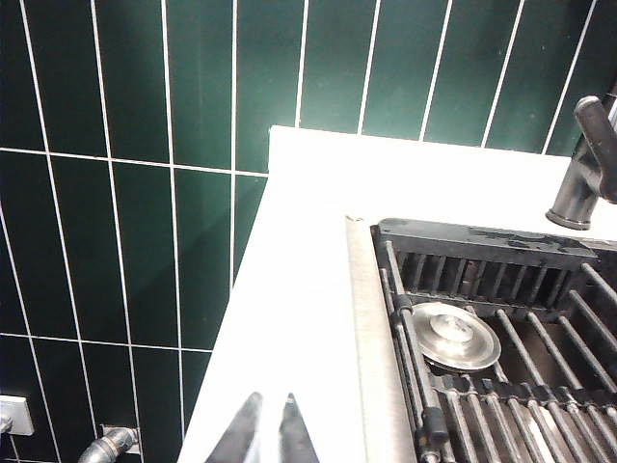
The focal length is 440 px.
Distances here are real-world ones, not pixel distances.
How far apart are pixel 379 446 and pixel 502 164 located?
0.43 m

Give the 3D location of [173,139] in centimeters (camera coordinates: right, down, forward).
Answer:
(-17.6, -11.4, 53.7)

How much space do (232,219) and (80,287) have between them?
25.3 cm

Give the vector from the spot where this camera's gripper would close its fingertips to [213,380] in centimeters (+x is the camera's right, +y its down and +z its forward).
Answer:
(-4.8, 4.4, 14.8)

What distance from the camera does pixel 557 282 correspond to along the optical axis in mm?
435

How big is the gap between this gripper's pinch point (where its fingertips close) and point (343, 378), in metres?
0.17

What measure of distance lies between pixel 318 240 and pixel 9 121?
42.0cm

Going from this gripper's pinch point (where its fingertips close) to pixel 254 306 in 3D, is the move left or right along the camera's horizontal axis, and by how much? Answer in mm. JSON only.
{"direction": "left", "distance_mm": 34}

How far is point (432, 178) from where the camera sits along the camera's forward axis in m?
0.55

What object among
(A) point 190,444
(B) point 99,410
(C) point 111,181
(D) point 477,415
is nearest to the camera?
(A) point 190,444

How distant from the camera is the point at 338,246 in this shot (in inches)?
15.49

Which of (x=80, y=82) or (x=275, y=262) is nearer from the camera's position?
(x=275, y=262)

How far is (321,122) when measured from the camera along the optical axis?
1.736ft

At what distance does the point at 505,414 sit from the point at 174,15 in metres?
0.50

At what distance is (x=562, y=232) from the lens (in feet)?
1.57

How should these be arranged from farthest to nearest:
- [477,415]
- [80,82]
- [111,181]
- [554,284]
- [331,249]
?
[111,181] > [80,82] > [554,284] > [331,249] > [477,415]

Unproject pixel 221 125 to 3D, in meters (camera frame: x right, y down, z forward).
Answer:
(-0.115, -0.129, 0.530)

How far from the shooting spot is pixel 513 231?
454 mm

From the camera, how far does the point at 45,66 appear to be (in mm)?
500

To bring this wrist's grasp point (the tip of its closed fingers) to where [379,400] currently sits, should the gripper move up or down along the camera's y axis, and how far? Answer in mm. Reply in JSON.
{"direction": "down", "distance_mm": 53}

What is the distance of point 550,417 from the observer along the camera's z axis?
336 mm

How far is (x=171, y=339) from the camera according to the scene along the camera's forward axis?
67.6 centimetres

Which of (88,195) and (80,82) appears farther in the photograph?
(88,195)

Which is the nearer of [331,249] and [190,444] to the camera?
[190,444]

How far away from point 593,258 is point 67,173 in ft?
1.98

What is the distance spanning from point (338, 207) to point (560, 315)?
0.25m

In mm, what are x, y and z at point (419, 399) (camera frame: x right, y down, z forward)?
(61, 100, 262)
